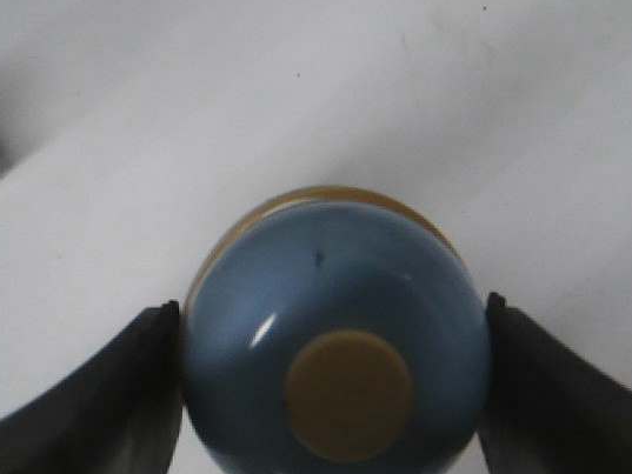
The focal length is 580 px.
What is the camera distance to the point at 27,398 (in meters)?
0.221

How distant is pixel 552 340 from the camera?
97 millimetres

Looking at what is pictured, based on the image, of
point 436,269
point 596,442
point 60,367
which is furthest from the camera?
point 60,367

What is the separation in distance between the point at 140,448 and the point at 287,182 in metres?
0.143

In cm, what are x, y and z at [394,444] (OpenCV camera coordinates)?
(1.2, 3.2, 9.2)

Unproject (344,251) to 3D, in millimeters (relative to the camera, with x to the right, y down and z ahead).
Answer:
(4, 2, 92)

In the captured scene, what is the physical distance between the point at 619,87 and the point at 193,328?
0.692 ft

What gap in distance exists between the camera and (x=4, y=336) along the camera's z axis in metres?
0.222

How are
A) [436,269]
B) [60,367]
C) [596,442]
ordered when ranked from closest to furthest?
[596,442] < [436,269] < [60,367]

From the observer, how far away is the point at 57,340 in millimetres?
222

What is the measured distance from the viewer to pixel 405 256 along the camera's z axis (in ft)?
0.308

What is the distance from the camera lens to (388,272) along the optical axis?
3.60 inches

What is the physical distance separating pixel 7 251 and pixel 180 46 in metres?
0.102

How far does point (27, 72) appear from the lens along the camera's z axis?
0.225m

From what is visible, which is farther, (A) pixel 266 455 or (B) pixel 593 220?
(B) pixel 593 220

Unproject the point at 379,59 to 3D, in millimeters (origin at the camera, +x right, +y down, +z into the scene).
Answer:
(26, -72, 229)

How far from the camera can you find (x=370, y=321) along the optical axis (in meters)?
0.090

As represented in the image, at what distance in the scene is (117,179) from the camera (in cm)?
22.5

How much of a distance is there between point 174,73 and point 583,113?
16.5 centimetres

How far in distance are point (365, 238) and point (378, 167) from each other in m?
0.138

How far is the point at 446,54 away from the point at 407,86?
21mm

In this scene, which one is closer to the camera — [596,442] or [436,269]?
[596,442]

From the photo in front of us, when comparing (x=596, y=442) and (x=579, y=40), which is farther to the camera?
(x=579, y=40)
